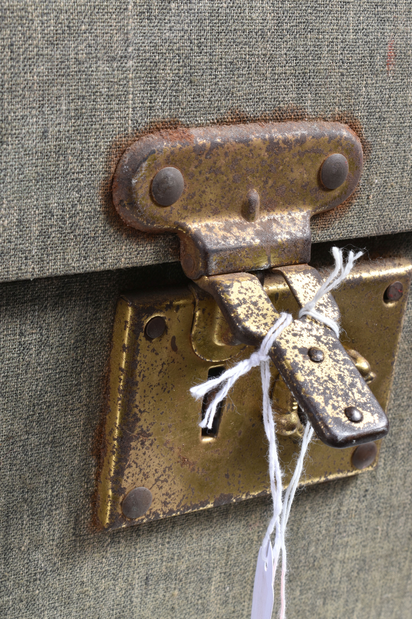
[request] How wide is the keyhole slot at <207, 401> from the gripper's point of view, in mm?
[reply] Somewhere near 4 millimetres.
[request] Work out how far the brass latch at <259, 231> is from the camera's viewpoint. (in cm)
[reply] 16 centimetres from the camera.
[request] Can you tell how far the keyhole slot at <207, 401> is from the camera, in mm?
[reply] 176 millimetres from the camera.
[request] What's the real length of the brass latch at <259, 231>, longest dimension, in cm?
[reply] I make the brass latch at <259, 231> about 6 centimetres.
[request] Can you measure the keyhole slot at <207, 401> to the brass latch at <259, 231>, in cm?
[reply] Roughly 4 centimetres.
